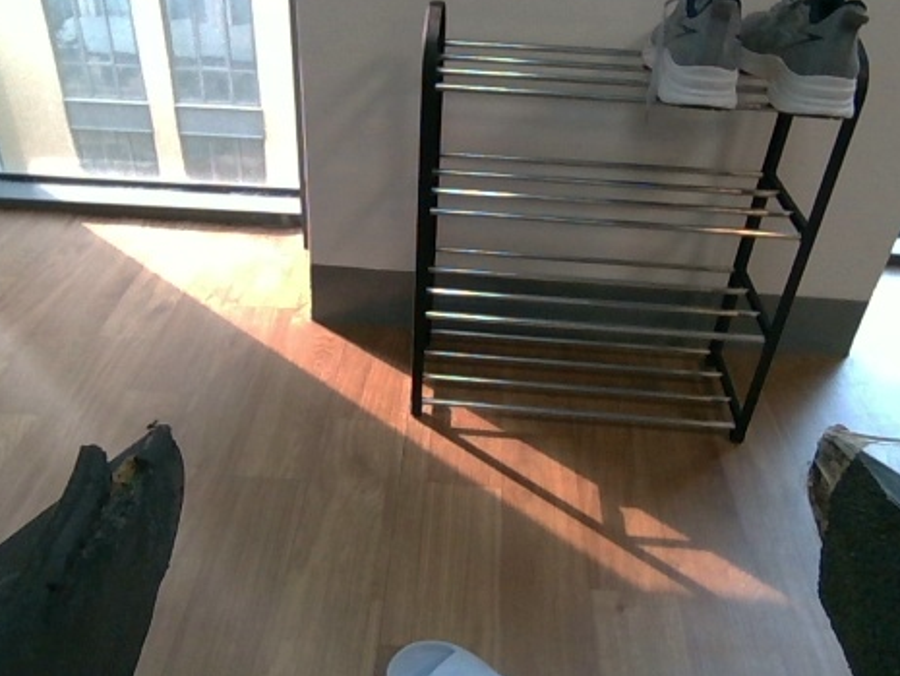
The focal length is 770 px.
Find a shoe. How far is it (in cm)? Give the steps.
Pixel: (800, 43)
Edges: (742, 36), (859, 53)
Apparent size = sqrt((859 - 742)^2 + (53 - 36)^2) = 118 px
Physical size: about 11.5 cm
Distance from the camera = focal length * physical size / apparent size = 770 * 11.5 / 118 = 75.0 cm
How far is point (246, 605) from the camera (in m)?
0.868
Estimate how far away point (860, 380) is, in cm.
117.7
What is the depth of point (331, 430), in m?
1.098
